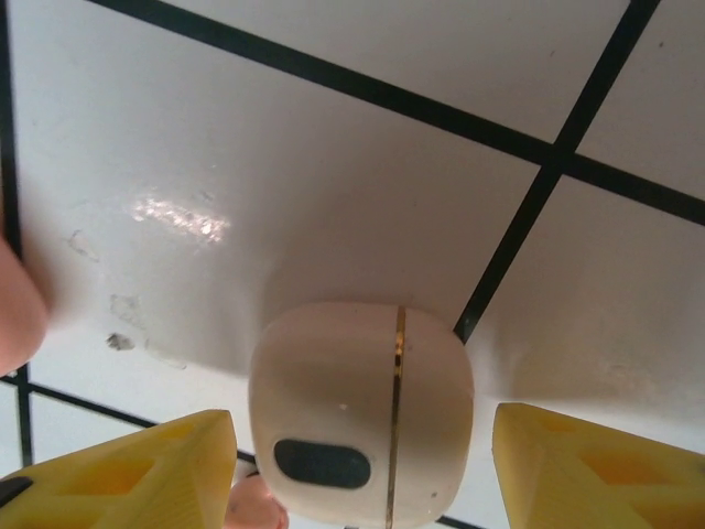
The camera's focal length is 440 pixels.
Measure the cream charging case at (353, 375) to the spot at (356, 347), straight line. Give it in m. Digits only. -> 0.005
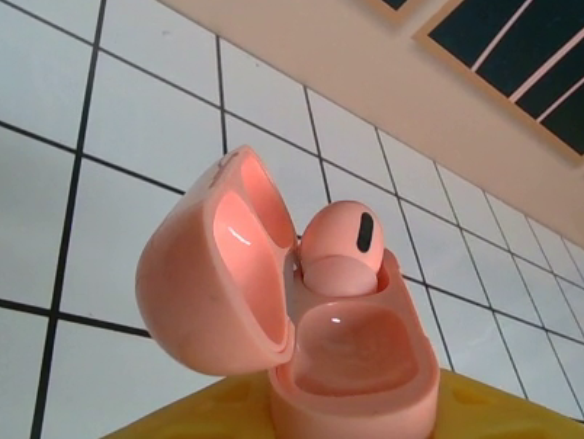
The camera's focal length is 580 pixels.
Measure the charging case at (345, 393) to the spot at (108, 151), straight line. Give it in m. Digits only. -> 0.296
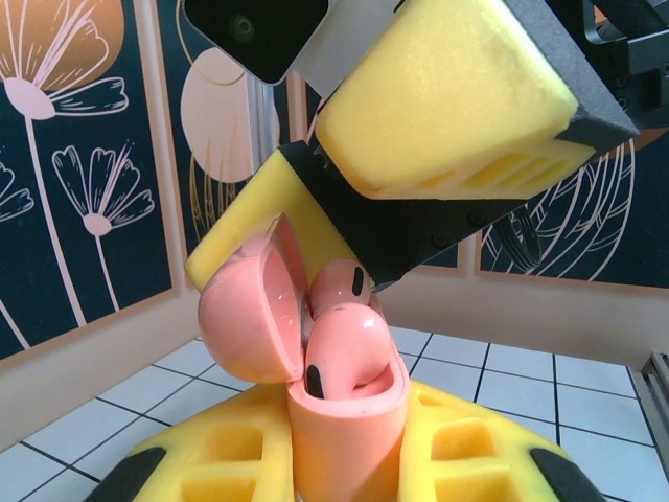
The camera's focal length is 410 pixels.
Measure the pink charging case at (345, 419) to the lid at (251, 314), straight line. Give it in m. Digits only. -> 0.021
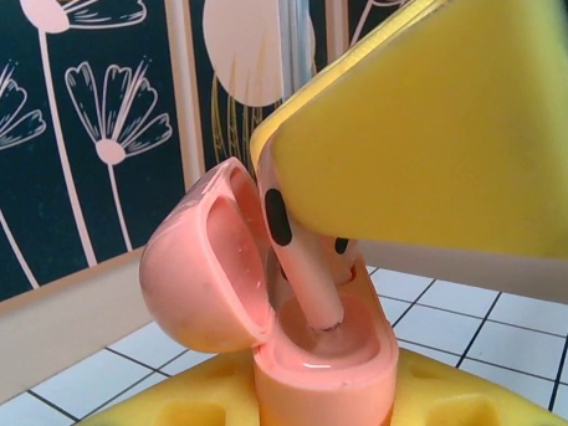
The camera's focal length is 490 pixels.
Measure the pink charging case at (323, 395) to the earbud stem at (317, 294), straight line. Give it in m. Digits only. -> 0.014
